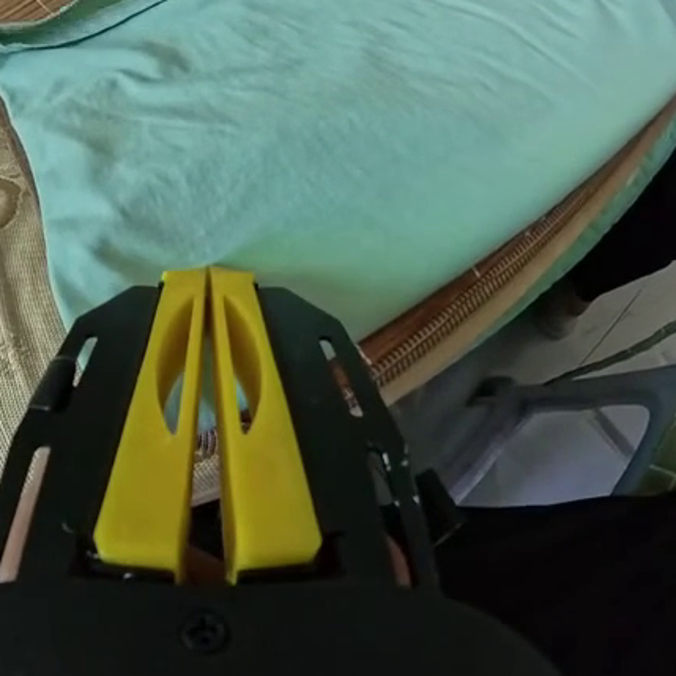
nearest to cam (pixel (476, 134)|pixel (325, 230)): pixel (325, 230)
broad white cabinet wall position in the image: not visible
